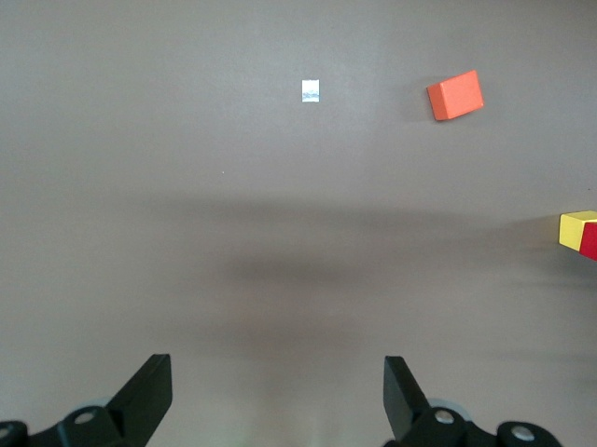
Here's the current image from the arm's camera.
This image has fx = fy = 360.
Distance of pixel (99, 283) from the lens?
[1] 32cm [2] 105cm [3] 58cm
[3] 58cm

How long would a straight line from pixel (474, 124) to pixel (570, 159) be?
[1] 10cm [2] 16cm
[2] 16cm

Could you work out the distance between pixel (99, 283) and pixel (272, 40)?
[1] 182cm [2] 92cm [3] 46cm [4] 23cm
[3] 46cm

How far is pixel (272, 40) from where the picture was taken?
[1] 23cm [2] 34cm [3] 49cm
[3] 49cm

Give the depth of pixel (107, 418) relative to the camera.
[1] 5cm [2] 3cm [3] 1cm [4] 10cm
[4] 10cm

